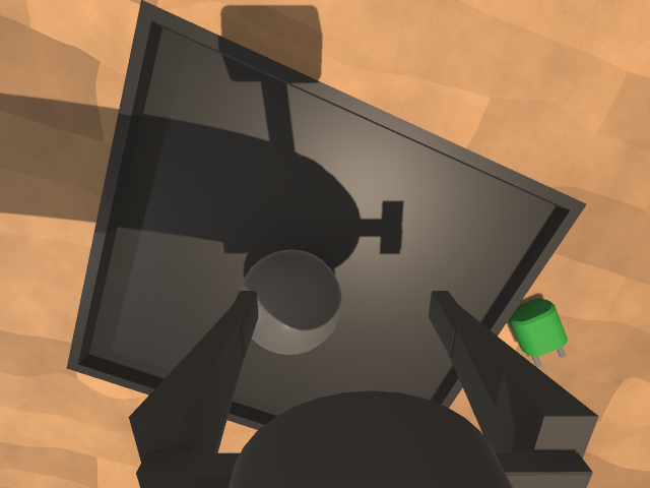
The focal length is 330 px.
lens-to-charger near (538, 328) distance = 234 millimetres
camera depth of the tray near (301, 183) = 222 millimetres
sensor-to-spot at (44, 10) distance = 195 millimetres
real distance the spot at (3, 406) to the tray near (301, 183) = 333 millimetres
